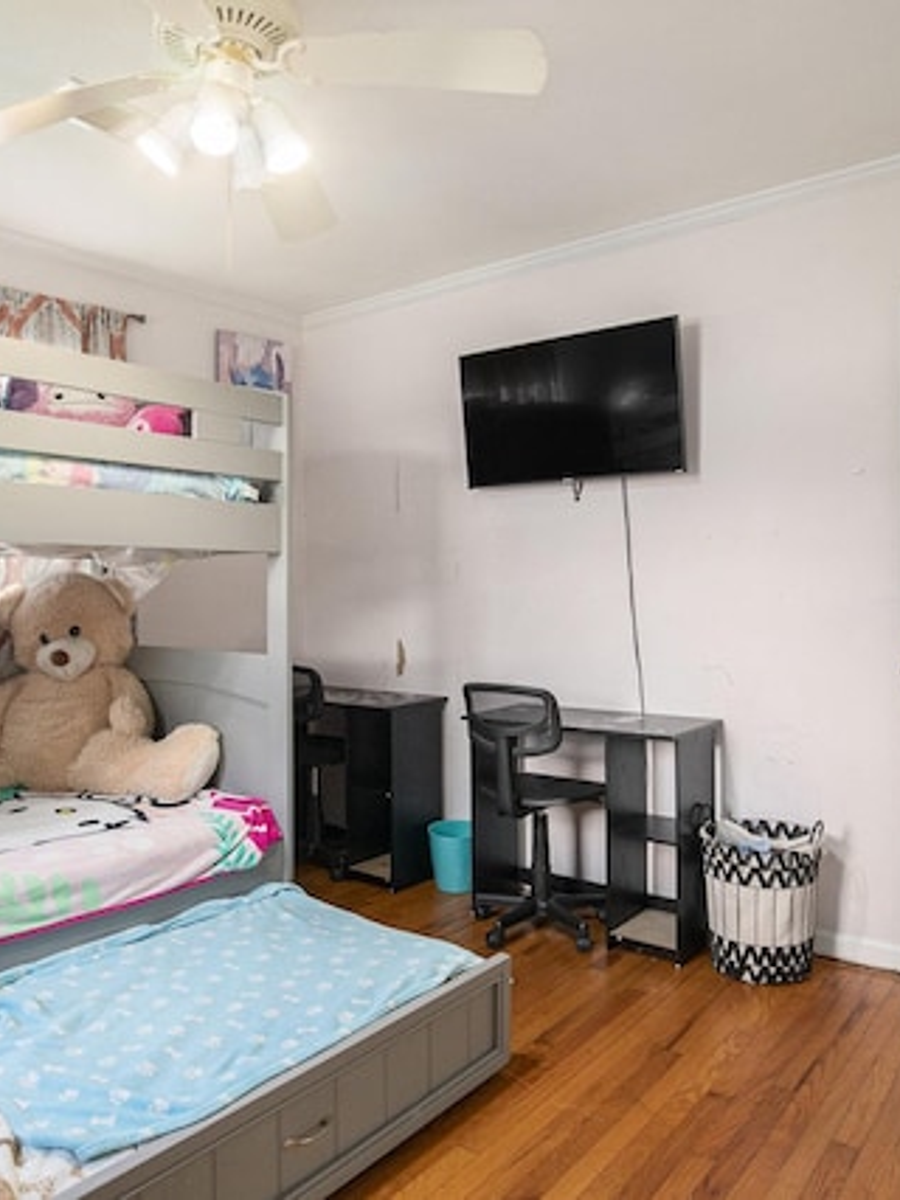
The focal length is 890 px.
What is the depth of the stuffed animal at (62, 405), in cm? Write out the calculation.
Opposite edges: (5, 392), (134, 413)
True size ~ 39.5 cm
Apparent size = sqrt((134 - 5)**2 + (413 - 392)**2) = 131 px
Distance = focal length * true size / apparent size = 890 * 39.5 / 131 = 268.4 cm
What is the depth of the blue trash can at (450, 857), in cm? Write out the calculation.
Opposite edges: (449, 819), (451, 895)
True size ~ 29.7 cm
Apparent size = sqrt((451 - 449)**2 + (895 - 819)**2) = 76 px
Distance = focal length * true size / apparent size = 890 * 29.7 / 76 = 347.8 cm
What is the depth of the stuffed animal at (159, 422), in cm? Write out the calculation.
Opposite edges: (127, 422), (189, 429)
True size ~ 18.3 cm
Apparent size = sqrt((189 - 127)**2 + (429 - 422)**2) = 62 px
Distance = focal length * true size / apparent size = 890 * 18.3 / 62 = 262.7 cm
